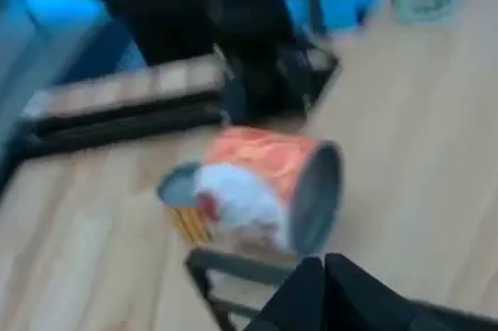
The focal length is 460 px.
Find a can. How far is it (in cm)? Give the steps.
Pixel: (177, 195)
Opposite edges: (176, 166), (188, 240)
Apparent span = sqrt((188 - 176)**2 + (240 - 166)**2) = 75 px
True span ~ 7.7 cm
Depth = focal length * true span / apparent span = 460 * 7.7 / 75 = 47.2 cm
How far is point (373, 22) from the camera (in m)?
0.424
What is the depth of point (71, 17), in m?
3.108
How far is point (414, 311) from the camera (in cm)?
7.6
